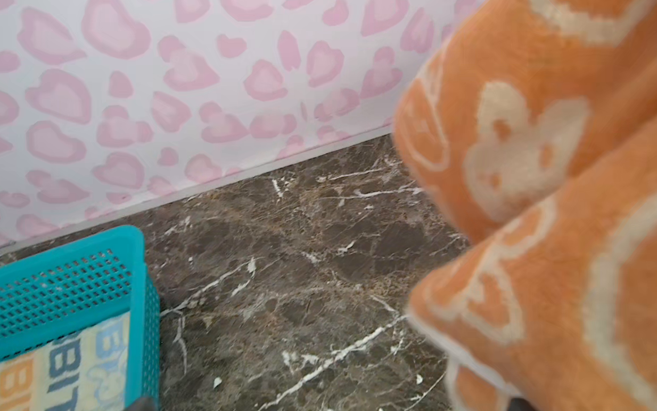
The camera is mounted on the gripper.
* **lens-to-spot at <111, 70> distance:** 0.461 metres
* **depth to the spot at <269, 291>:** 0.471 metres
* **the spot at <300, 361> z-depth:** 0.415 metres
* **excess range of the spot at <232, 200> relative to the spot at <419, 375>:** 0.186 metres
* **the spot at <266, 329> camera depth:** 0.442 metres
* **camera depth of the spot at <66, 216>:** 0.607 metres
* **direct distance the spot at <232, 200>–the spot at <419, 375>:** 0.361 metres
